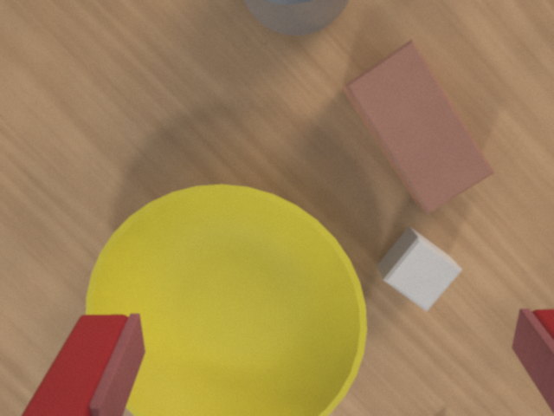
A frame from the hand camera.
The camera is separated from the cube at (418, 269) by 22.7 cm.
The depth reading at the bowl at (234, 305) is 25.8 cm.
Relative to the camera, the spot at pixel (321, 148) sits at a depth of 24.5 cm.
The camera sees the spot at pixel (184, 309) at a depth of 26.0 cm.
